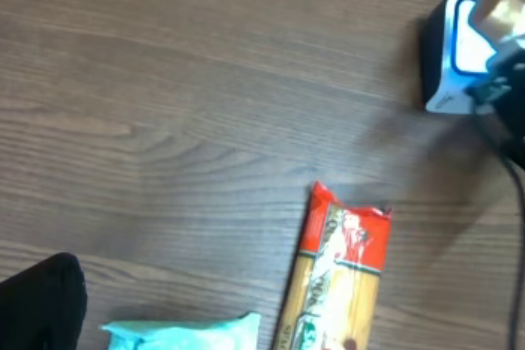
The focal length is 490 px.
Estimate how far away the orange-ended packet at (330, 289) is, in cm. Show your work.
Real size ≈ 7.9 cm
Edge pixels: (292, 280), (374, 299)
Apparent size = √((374 - 292)² + (299 - 280)²) = 84 px
Depth = focal length × real size / apparent size = 490 × 7.9 / 84 = 46.1 cm
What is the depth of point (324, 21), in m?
0.564
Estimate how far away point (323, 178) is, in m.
0.511
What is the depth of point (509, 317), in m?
0.516
